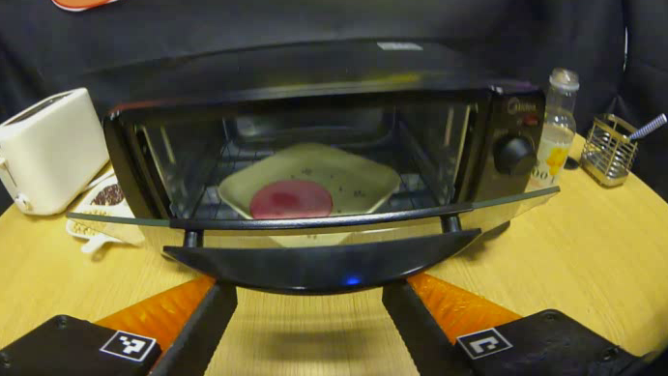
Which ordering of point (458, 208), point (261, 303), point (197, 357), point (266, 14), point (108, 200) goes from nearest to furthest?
point (197, 357)
point (458, 208)
point (261, 303)
point (108, 200)
point (266, 14)

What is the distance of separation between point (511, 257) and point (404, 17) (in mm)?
451

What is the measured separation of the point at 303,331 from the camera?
22.1cm

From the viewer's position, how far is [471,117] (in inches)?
7.29

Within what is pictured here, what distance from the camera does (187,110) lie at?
165 mm

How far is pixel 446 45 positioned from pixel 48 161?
68.5 cm

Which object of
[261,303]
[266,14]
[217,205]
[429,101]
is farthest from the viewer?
[266,14]

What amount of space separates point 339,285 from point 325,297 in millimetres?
157

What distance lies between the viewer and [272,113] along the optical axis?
16.9 cm

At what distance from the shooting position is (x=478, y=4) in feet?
1.439

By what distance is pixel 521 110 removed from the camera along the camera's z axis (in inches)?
6.86

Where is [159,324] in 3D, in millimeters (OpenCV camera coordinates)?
(-60, 59, 88)

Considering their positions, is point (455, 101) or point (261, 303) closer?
point (455, 101)

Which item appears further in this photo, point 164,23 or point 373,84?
point 164,23

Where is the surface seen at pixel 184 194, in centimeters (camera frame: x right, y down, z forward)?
(-13.6, 1.1, 26.0)

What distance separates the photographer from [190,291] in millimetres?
115

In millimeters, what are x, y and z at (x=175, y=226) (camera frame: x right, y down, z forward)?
(-69, 22, 123)

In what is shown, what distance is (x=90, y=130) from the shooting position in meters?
0.390

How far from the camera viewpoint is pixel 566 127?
26.1 centimetres

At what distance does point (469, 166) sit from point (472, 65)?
0.101m

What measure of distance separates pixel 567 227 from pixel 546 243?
0.156ft

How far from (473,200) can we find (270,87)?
17.3cm

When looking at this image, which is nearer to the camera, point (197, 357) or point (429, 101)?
point (197, 357)
